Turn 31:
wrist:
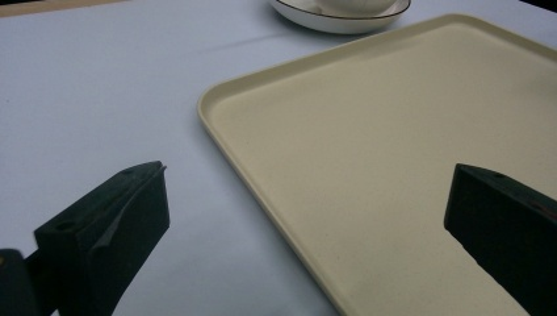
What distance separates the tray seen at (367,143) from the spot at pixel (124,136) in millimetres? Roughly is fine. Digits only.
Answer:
178
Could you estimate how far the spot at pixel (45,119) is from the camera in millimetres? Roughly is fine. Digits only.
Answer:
210
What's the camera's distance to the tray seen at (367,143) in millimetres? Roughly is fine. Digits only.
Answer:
213
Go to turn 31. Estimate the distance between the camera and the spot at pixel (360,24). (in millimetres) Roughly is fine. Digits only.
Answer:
298
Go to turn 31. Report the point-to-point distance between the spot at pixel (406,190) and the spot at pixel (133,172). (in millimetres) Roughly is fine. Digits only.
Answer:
166
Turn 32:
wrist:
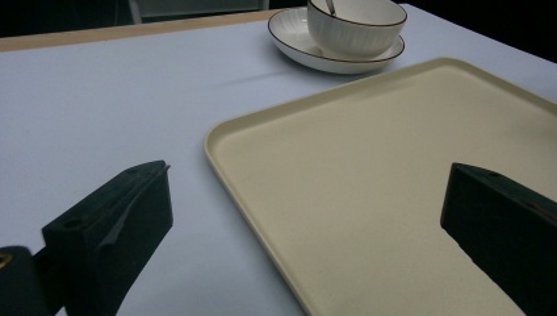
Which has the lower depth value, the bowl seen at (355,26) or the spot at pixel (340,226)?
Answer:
spot at pixel (340,226)
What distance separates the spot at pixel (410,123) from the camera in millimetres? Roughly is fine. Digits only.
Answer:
292
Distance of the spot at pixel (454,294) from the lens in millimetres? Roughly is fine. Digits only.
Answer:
171
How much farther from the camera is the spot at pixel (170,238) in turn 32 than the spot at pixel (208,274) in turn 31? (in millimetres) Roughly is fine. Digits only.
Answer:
36
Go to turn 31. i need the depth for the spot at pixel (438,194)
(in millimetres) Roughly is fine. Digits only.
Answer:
187
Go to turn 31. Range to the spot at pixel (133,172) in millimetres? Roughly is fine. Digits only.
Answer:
80
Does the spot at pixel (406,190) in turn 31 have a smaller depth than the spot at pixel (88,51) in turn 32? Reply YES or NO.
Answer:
YES
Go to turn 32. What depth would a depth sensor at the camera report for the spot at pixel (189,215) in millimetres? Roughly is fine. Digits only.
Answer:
194
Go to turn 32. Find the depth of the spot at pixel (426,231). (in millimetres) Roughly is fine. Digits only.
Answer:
201
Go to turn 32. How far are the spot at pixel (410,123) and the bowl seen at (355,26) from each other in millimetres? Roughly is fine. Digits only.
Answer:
115
